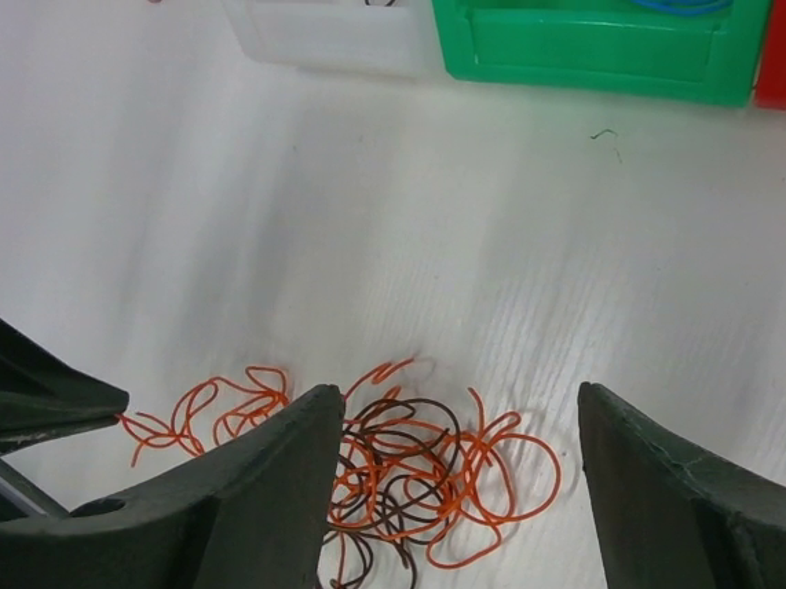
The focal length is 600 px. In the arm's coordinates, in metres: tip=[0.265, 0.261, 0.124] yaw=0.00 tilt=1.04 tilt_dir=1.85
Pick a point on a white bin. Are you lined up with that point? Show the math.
White bin: at (325, 32)
Spot straight below the gripper: (574, 387)
Error right in the image ≈ -0.102 m
Error up in the image ≈ 0.163 m
Image right, in the arm's axes = (cos(yaw), sin(yaw)) = (cos(0.00), sin(0.00)) = (1.000, 0.000)
Image up, in the arm's axes = (-sin(yaw), cos(yaw)) = (0.000, 1.000)
Move = error right × image right + error up × image up = -0.102 × (1.000, 0.000) + 0.163 × (0.000, 1.000) = (-0.102, 0.163) m
Goal = tip + move = (0.265, 0.261) + (-0.102, 0.163) = (0.163, 0.424) m
Distance to move = √((-0.102)² + 0.163²) = 0.192 m
Lined up (within 0.02 m)? 0.192 ≥ 0.02, so no
